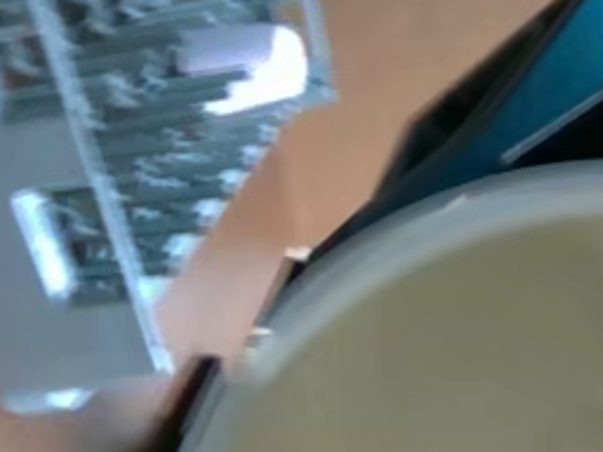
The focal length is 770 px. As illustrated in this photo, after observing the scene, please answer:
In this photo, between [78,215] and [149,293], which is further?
[149,293]

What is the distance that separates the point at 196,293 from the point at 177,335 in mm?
56

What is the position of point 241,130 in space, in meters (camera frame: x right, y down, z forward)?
(-0.046, -0.075, 0.609)

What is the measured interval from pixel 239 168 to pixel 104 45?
0.421 ft

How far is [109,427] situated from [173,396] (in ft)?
0.315

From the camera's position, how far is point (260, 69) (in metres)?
0.601

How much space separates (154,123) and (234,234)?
270mm

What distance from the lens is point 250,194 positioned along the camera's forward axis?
0.847 meters

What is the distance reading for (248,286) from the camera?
2.661 ft

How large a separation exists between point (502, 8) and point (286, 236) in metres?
0.366

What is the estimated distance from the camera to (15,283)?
0.386m

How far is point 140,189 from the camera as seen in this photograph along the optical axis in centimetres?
51.5

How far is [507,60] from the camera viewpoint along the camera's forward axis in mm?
132

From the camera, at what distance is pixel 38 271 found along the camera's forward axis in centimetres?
38.0

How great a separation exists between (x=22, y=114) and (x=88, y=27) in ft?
0.589

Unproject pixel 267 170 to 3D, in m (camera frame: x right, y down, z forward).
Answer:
(-0.039, -0.065, 0.908)

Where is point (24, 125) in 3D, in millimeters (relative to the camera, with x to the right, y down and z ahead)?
(-121, -44, 344)

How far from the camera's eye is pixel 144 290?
397mm

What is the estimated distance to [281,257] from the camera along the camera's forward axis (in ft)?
3.040
